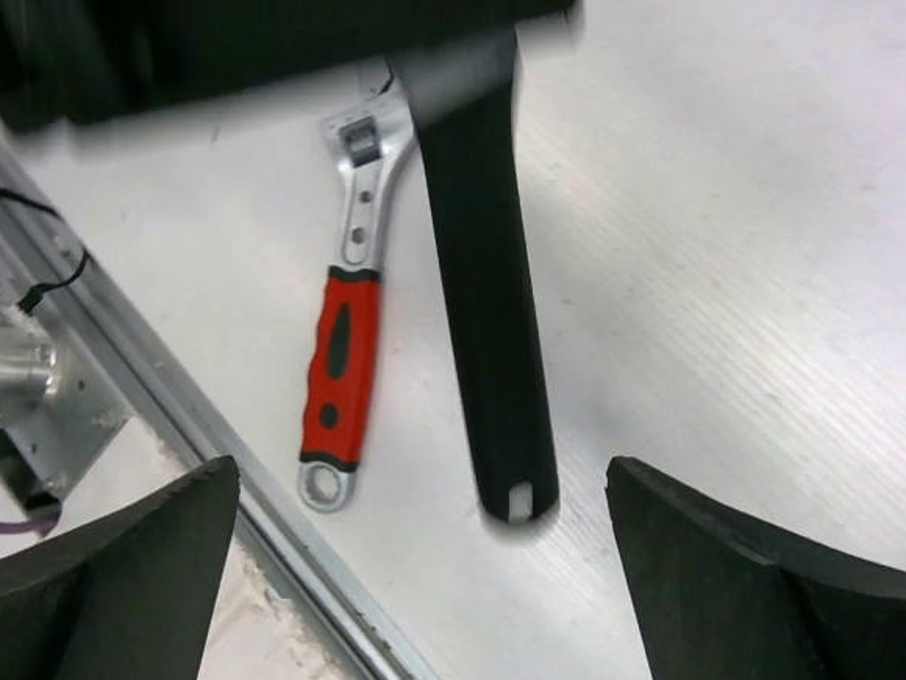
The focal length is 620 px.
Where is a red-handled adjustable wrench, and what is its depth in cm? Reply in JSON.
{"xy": [369, 138], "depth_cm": 31.7}
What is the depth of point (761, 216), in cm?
26.9
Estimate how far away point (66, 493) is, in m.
0.395
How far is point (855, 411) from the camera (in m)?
0.259
